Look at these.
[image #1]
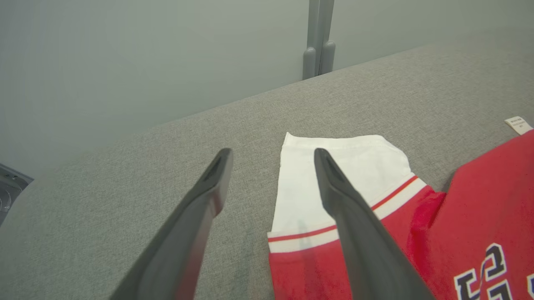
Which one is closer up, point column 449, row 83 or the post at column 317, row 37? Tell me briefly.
Point column 449, row 83 is in front.
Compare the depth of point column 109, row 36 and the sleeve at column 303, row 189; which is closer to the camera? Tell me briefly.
The sleeve at column 303, row 189.
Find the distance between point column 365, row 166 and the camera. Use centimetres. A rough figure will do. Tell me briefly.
21 cm or so.
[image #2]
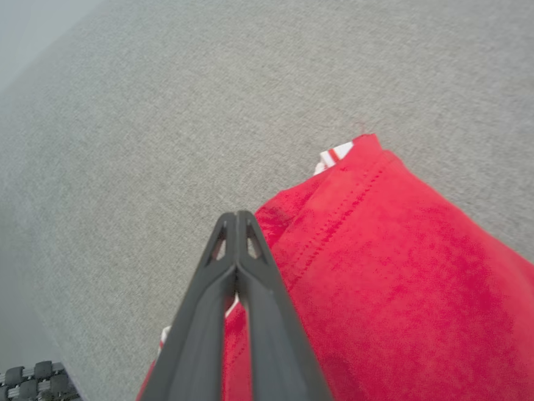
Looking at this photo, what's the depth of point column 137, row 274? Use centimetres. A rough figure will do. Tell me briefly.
19 cm, roughly.
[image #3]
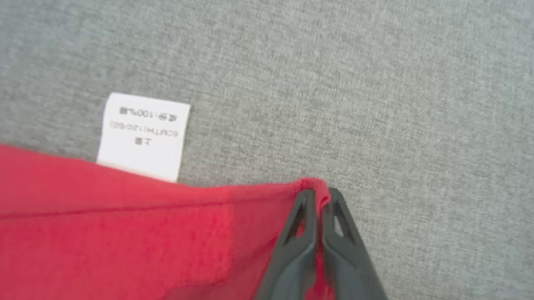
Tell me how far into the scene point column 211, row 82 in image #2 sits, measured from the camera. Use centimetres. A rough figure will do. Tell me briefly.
I'd say 24 cm.
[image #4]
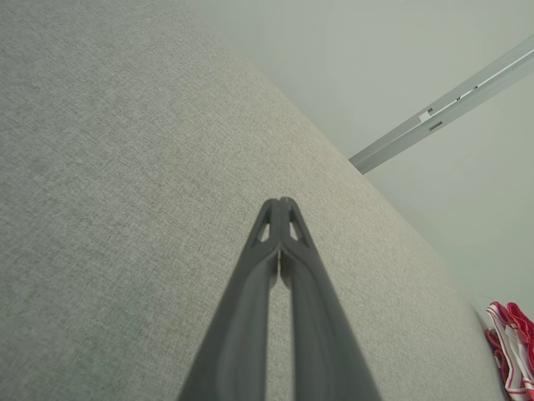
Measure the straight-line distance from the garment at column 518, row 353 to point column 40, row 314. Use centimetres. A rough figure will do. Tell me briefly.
Straight line: 66 cm.
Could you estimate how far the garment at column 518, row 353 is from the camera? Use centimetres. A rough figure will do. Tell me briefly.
44 cm.
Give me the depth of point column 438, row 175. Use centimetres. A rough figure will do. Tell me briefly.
79 cm, roughly.
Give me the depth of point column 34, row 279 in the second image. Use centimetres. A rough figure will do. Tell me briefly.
22 cm from the camera.
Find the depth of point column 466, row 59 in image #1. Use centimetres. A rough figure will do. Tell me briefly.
Around 34 cm.
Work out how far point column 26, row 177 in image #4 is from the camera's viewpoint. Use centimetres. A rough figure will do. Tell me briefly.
Somewhere near 13 cm.
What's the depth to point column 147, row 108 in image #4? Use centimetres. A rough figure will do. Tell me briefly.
Depth: 20 cm.
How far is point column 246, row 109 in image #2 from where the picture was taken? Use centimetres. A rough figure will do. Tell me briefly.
Somewhere near 22 cm.
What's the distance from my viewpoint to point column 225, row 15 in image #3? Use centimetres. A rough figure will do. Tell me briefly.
Estimated at 12 cm.
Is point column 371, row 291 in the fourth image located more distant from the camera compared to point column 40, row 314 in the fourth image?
Yes
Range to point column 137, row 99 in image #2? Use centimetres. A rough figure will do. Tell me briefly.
I'd estimate 25 cm.
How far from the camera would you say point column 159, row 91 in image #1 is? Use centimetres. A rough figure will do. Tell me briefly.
The camera is 56 cm from point column 159, row 91 in image #1.
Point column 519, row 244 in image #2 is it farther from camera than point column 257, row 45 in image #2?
No
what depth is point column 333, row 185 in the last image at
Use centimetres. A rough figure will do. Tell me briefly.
34 cm, roughly.
